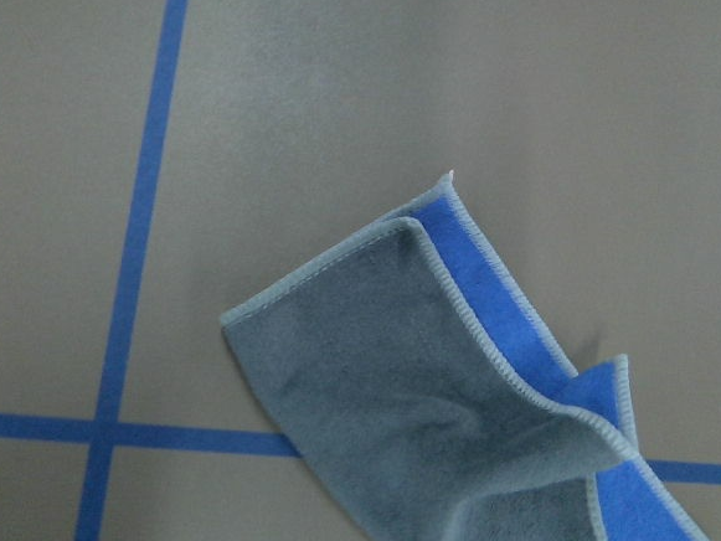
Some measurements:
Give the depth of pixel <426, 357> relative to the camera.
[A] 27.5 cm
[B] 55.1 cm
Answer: A
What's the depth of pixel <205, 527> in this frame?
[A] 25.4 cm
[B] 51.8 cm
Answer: A
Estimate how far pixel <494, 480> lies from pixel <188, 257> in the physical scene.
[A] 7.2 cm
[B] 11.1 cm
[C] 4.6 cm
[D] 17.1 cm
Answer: D
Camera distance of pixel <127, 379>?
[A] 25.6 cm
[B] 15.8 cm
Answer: A
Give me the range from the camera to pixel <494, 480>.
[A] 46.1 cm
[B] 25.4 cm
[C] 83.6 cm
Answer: B
